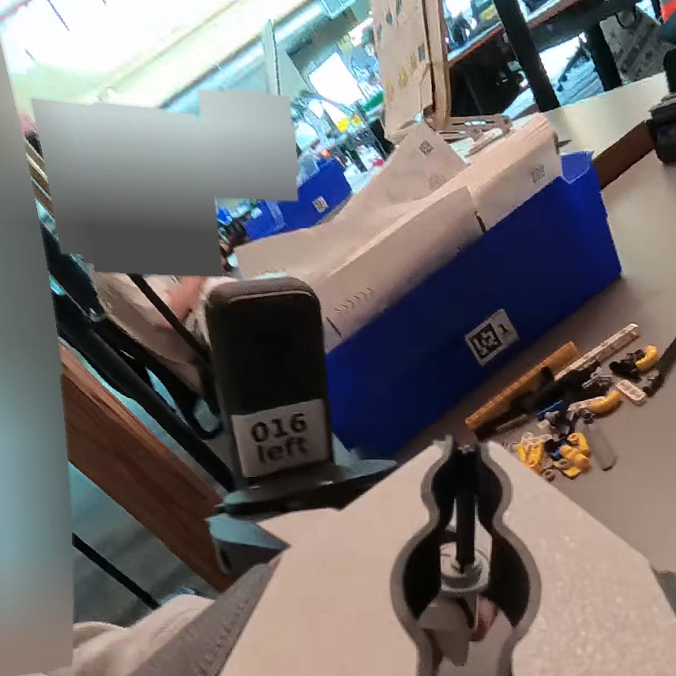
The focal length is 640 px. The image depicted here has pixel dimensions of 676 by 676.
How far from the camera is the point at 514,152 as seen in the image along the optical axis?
50.3 centimetres

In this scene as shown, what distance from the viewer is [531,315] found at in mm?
532

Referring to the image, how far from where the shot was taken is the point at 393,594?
0.08m

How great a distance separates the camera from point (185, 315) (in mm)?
2007

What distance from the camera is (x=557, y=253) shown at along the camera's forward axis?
52.2cm

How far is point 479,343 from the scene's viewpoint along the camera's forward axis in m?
0.53
